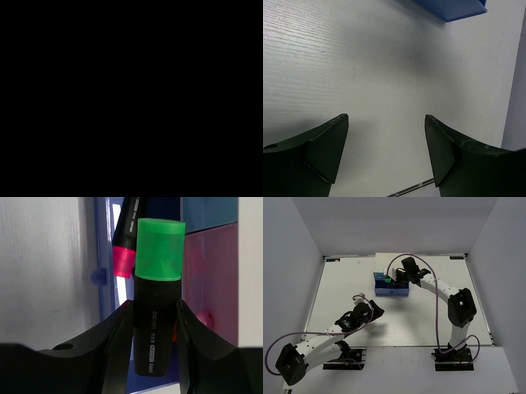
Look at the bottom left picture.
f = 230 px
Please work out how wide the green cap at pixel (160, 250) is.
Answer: 2.7 centimeters
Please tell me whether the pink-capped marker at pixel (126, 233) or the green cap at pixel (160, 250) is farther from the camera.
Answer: the pink-capped marker
